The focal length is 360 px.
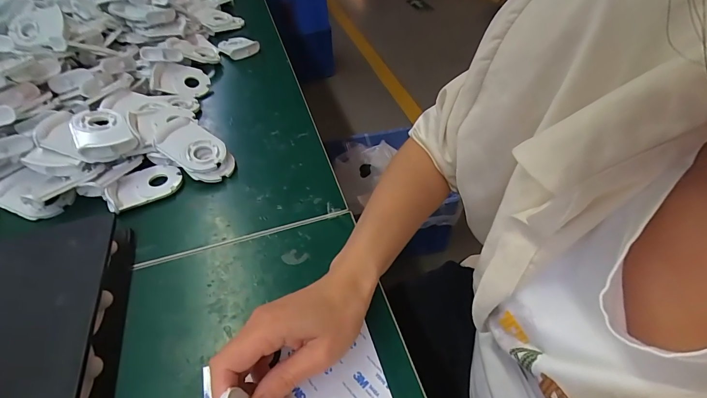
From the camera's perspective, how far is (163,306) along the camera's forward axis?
1.093ft

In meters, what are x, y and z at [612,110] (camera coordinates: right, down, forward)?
(0.112, -0.038, 0.155)

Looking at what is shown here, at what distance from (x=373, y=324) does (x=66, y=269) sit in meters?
0.278

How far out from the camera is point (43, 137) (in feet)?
1.351

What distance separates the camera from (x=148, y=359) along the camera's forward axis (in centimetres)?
30.0

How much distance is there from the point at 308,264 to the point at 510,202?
0.195 meters

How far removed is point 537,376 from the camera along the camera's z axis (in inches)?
9.52

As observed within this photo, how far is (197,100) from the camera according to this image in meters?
0.576

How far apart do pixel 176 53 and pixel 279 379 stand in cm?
57.4

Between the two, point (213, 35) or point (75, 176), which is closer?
point (75, 176)

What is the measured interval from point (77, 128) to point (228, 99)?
209mm

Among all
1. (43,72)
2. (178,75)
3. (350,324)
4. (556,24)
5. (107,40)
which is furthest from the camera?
(107,40)

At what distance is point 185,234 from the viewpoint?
387mm

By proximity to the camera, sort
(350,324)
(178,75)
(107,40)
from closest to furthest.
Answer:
(350,324) → (178,75) → (107,40)

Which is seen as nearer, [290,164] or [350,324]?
[350,324]

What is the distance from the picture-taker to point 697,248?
0.166 meters

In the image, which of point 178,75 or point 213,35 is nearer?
point 178,75

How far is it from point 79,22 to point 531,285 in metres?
0.855

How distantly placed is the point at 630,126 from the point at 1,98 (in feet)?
2.145

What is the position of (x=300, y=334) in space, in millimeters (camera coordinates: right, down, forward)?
(-36, 91, 242)

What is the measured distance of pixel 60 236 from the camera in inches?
14.00

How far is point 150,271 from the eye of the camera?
1.182ft

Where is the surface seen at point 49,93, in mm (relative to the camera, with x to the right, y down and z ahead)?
(-427, -148, 505)
